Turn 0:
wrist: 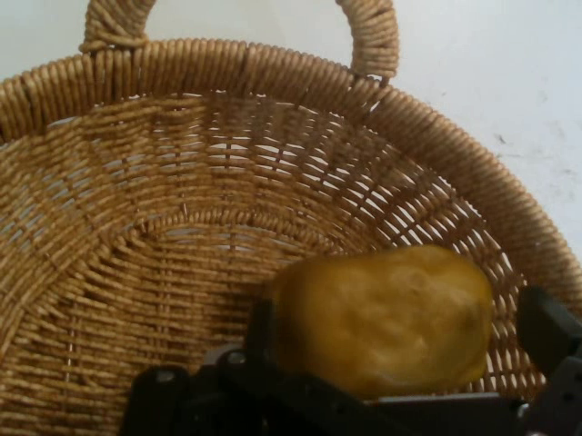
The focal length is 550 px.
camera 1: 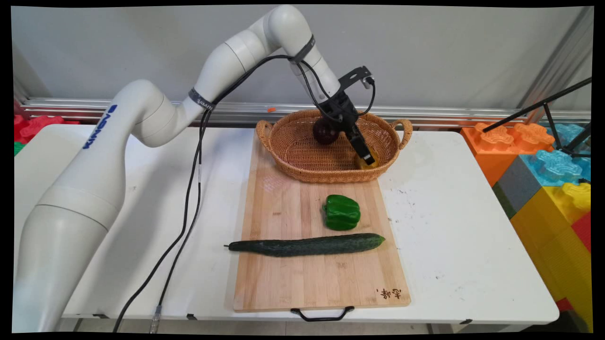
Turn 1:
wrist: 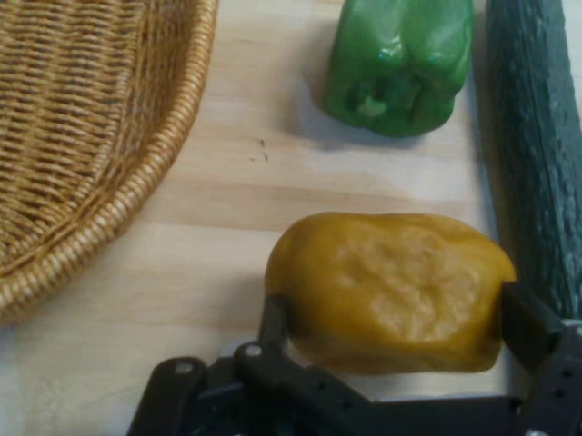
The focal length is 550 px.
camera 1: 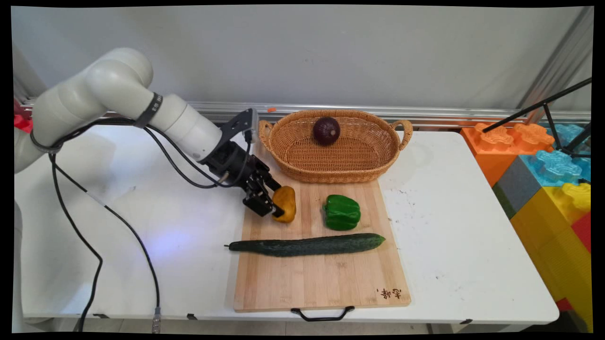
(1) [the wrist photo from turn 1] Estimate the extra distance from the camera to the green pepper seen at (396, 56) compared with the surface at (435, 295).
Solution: about 8.4 cm
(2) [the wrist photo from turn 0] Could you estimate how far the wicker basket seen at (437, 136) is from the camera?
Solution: about 20.8 cm
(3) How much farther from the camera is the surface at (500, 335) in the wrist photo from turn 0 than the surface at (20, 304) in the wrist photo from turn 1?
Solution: 4.2 cm
